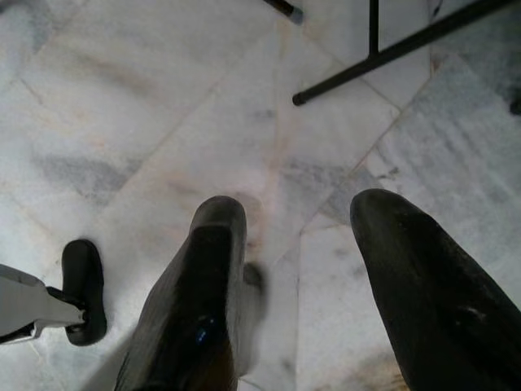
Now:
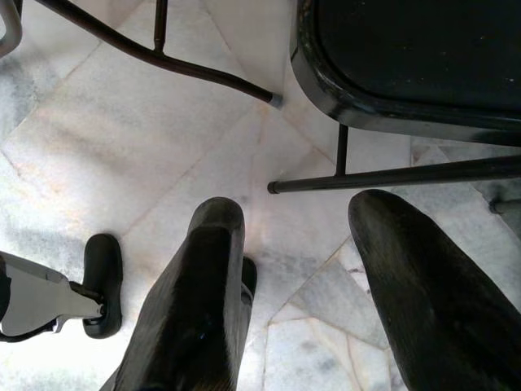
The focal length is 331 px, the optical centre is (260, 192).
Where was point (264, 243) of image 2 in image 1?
[292, 155]
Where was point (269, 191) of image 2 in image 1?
[295, 103]
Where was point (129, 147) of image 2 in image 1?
[151, 69]
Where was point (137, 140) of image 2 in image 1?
[158, 61]
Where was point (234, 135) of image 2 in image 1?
[255, 52]
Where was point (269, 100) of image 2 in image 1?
[289, 13]
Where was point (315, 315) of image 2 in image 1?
[345, 222]
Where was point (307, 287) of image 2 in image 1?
[336, 195]
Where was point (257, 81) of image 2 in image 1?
out of view
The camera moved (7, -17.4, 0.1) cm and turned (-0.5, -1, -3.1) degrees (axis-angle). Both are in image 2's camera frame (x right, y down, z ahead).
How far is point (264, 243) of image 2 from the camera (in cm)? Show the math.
Match in image 1: (292, 155)
Lens distortion: small
Corrected for the turn = (292, 155) rotated by (0.5, 1, 3.1) degrees = (300, 154)
Disparity in y = 154 - 243 = -89 px
Pixels from centre = 154 - 192 = -38 px
Depth = (focal length · move down - pixels from centre · move ahead) / disparity = (331 · (-17.4) - (-38) · 0.1) / (-89) = (-5759.4 - (-3.8)) / (-89) = -5755.6 / (-89) = 64.7 cm
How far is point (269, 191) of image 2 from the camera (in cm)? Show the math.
Match in image 1: (295, 103)
Lens distortion: small
Corrected for the turn = (295, 103) rotated by (0.5, 1, 3.1) degrees = (306, 102)
Disparity in y = 102 - 191 = -89 px
Pixels from centre = 102 - 192 = -90 px
Depth = (focal length · move down - pixels from centre · move ahead) / disparity = (331 · (-17.4) - (-90) · 0.1) / (-89) = (-5759.4 - (-9)) / (-89) = -5750.4 / (-89) = 64.6 cm
